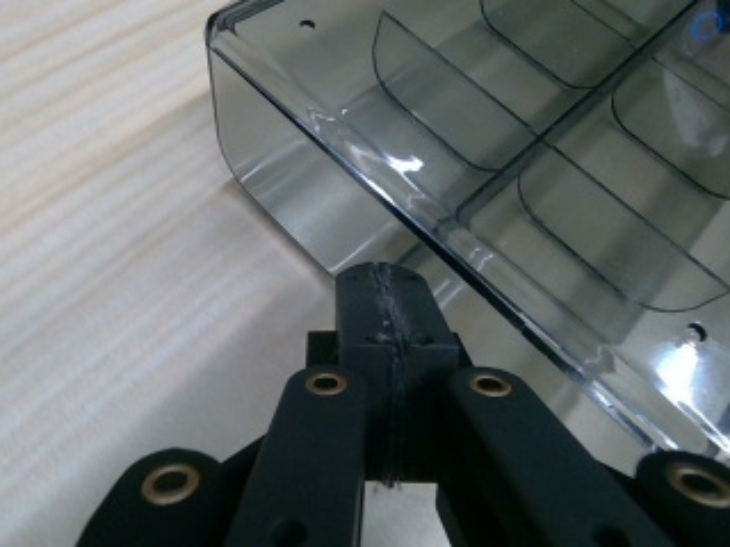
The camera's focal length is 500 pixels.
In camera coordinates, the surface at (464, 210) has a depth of 14.7 centimeters.
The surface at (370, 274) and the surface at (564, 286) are 7.0 centimeters apart.
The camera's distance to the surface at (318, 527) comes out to 4.8 centimeters.
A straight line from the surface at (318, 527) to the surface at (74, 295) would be 10.1 centimeters long.
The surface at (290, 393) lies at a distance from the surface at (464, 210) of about 9.3 centimeters.
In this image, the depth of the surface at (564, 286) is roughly 14.6 centimeters.
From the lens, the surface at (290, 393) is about 7.0 centimeters away.
